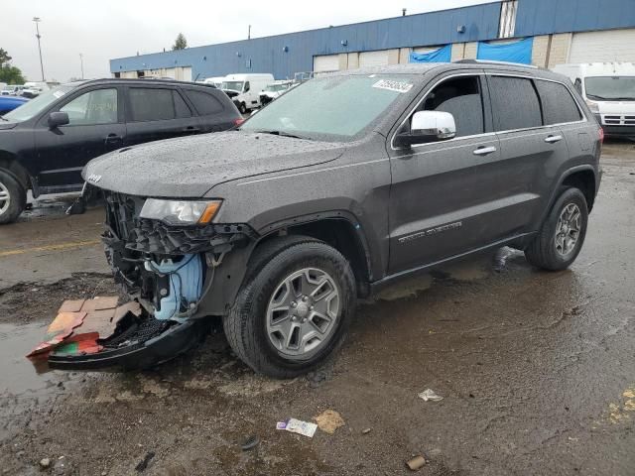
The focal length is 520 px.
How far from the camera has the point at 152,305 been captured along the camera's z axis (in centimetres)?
301

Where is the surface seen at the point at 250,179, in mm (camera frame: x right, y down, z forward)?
(-348, -302, 2709)

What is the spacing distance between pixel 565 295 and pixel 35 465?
4045mm

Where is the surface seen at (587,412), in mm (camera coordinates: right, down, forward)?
(1464, 943, 2822)

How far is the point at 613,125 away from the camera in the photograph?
49.9 feet

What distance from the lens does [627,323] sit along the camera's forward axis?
3910 mm

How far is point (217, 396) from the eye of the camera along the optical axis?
2.90 meters

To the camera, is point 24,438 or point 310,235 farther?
point 310,235

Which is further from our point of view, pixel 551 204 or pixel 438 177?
pixel 551 204

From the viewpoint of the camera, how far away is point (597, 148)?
195 inches

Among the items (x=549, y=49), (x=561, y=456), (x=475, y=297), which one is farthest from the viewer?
(x=549, y=49)

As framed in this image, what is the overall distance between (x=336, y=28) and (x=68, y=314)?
38.1 m

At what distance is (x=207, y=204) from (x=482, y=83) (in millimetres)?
2516

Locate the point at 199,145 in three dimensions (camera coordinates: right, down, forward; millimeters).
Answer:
(-762, -601, 3377)

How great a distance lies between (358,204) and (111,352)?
160 cm

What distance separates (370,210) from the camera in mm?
3186

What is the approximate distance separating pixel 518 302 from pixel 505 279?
0.59 m

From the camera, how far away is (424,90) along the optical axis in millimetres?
3539

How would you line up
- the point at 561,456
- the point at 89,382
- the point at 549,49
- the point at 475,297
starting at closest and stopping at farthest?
the point at 561,456, the point at 89,382, the point at 475,297, the point at 549,49

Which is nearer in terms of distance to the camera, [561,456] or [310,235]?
[561,456]

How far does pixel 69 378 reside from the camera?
3074mm

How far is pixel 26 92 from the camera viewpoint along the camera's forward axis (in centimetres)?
2178

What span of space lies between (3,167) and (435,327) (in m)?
5.57
